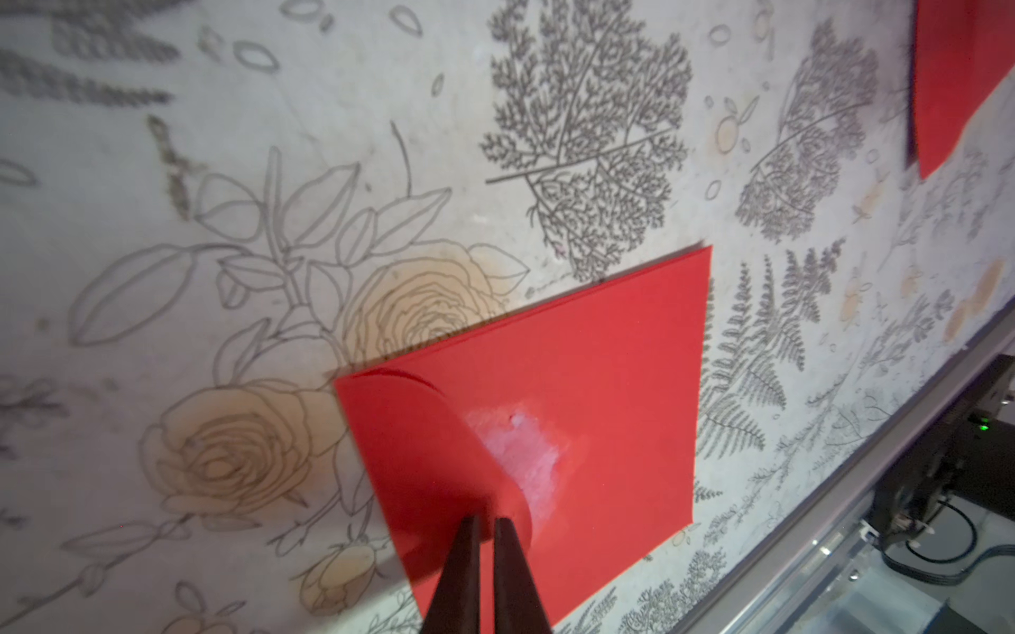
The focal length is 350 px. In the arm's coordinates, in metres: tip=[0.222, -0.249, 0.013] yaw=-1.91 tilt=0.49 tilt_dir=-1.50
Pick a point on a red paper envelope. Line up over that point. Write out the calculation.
Red paper envelope: at (533, 421)
Going straight down, the gripper lands at: (493, 526)
Gap right in the image ~ 0.012 m
Gap up in the image ~ 0.026 m
Image right, in the arm's axes = (cos(yaw), sin(yaw)) = (cos(-1.91), sin(-1.91)) = (-0.333, -0.943)
Image up, in the arm's axes = (-sin(yaw), cos(yaw)) = (0.943, -0.333)
Move = gap right * image right + gap up * image up = 0.012 * (-0.333, -0.943) + 0.026 * (0.943, -0.333) = (0.021, -0.020) m
Target = tip + move = (0.222, -0.249) + (0.021, -0.020) = (0.243, -0.269) m
Length of the move = sqrt(0.021**2 + (-0.020)**2) = 0.029 m
Lined up already (within 0.02 m)? 0.029 >= 0.02, so no
